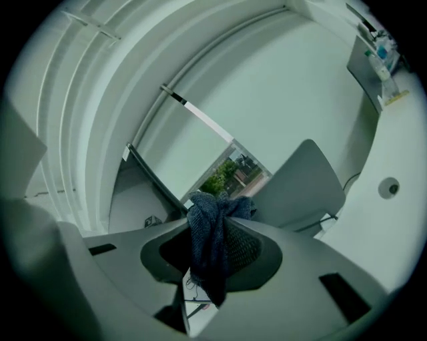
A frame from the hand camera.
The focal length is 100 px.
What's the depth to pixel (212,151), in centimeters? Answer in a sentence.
Looking through the camera, pixel (212,151) is about 54.4 cm away.

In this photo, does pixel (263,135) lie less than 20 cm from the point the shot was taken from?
no

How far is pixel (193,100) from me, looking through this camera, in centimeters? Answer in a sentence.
In camera coordinates, pixel (193,100) has a depth of 54.5 cm.

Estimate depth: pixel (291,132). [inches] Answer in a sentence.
Pixel (291,132) is at a depth of 16.6 in.

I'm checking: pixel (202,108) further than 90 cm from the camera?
no

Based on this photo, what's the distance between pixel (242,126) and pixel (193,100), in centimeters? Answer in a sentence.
The estimated distance from pixel (193,100) to pixel (242,126) is 34.4 cm.

